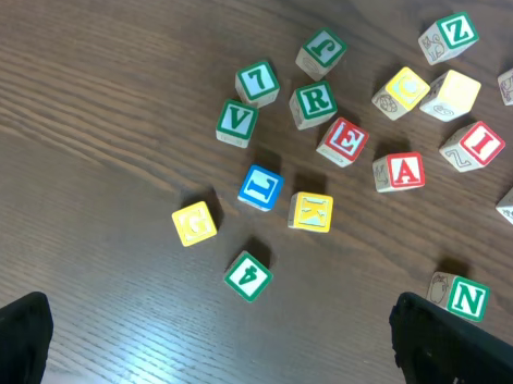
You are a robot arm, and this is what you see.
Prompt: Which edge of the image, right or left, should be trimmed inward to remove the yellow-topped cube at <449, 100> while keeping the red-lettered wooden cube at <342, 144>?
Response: right

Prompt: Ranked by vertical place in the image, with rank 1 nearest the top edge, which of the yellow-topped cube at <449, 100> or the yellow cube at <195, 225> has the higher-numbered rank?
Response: the yellow cube

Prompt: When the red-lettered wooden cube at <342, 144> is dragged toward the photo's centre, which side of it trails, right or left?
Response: right

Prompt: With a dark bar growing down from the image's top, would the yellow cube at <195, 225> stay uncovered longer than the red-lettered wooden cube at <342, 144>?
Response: yes

